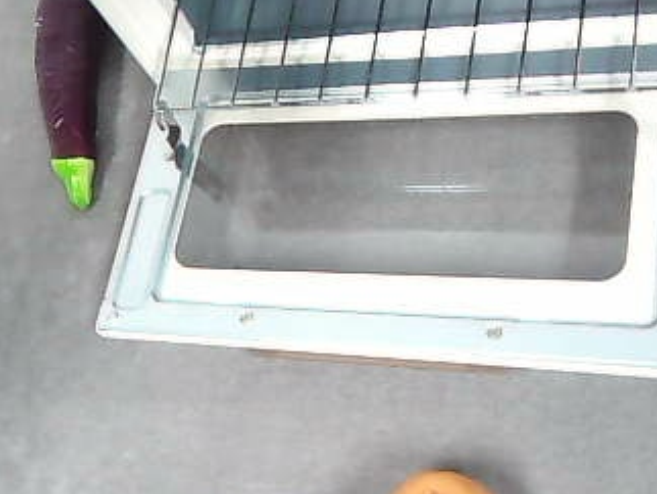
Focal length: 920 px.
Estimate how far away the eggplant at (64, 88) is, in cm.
55.2
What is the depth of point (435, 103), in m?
0.46
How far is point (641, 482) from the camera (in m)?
0.41
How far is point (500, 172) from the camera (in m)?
0.48
